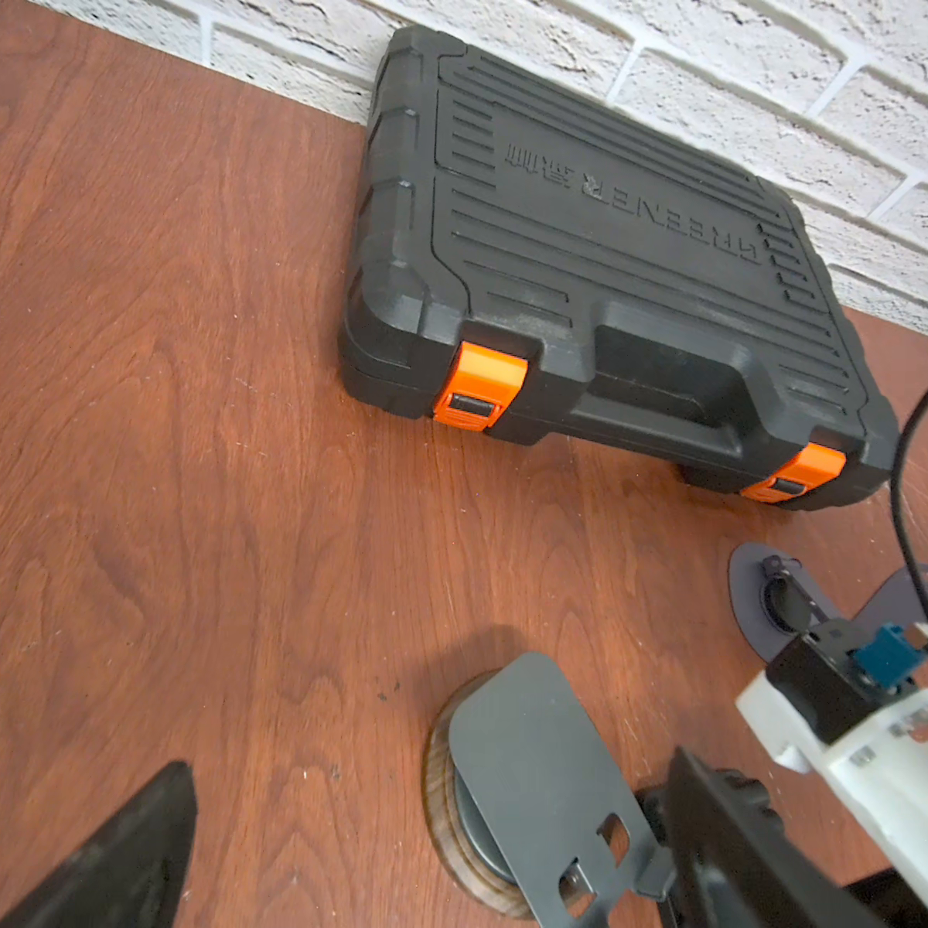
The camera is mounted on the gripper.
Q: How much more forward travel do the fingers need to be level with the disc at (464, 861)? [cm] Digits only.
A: 6.2
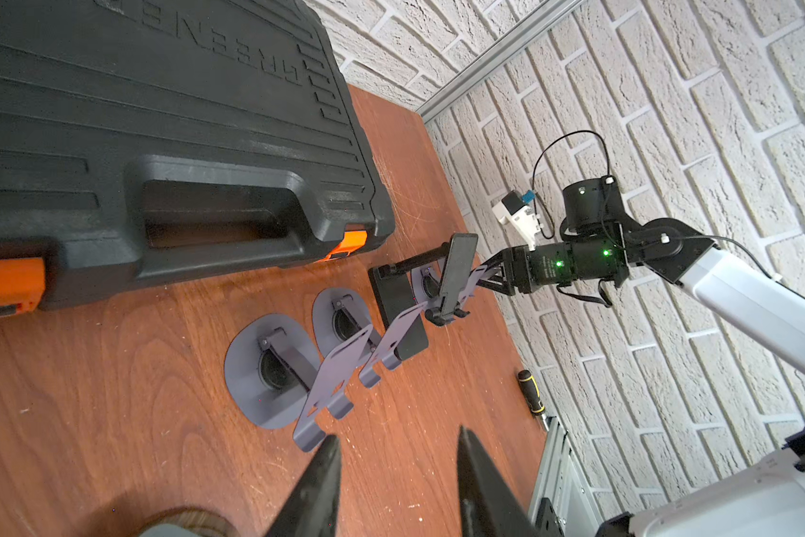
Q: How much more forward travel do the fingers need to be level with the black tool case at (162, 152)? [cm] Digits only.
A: 13.2
